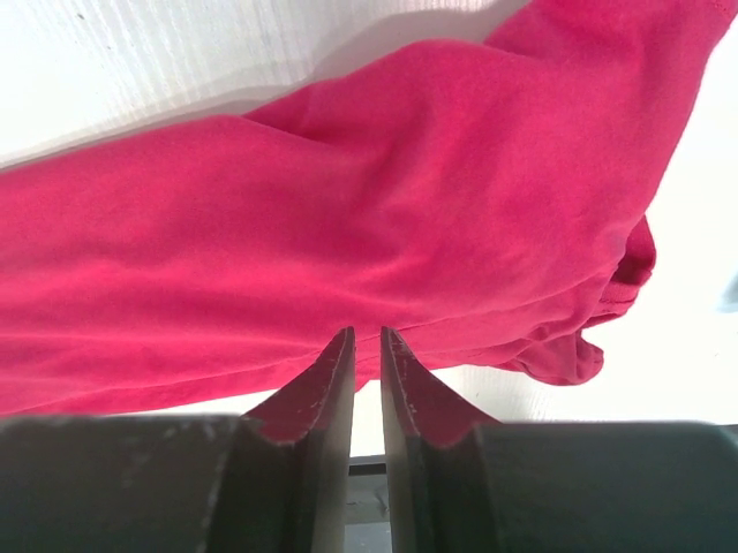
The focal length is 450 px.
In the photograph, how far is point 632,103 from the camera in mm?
148

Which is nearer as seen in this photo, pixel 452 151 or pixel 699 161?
pixel 452 151

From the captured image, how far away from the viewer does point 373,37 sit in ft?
0.500

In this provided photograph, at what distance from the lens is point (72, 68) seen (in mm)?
155

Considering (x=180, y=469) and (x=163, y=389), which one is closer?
(x=180, y=469)

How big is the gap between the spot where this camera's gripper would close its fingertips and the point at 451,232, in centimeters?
5.4

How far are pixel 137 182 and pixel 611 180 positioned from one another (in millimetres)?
177

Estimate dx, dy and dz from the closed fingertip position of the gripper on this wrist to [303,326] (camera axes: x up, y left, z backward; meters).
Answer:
(-0.001, 0.026, -0.054)

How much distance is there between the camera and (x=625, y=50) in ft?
0.455

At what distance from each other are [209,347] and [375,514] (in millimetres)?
320

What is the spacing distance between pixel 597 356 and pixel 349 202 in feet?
0.519

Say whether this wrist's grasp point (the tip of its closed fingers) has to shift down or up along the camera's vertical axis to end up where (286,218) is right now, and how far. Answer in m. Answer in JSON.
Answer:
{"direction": "up", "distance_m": 0.043}

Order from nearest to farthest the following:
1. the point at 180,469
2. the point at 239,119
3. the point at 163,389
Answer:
the point at 180,469 < the point at 239,119 < the point at 163,389

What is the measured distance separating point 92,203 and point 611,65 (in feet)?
0.632

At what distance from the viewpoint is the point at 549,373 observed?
0.808 ft

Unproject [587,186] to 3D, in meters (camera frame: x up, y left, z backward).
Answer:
(0.036, -0.081, -0.166)

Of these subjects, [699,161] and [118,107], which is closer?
[118,107]

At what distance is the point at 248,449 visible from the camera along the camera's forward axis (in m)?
0.040

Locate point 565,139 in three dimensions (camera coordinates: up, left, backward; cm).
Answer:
(4.9, -6.7, -15.1)

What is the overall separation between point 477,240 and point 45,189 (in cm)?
16.9

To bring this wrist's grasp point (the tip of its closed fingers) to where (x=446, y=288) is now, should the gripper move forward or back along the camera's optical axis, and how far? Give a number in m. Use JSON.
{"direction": "forward", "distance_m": 0.032}

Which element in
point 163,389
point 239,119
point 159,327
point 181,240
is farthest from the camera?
point 163,389

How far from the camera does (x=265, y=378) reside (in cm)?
27.5

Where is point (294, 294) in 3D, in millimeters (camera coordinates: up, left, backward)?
(-4, 30, -196)

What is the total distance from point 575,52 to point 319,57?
0.082m

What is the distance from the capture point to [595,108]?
14.6 cm

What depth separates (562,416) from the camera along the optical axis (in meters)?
0.353
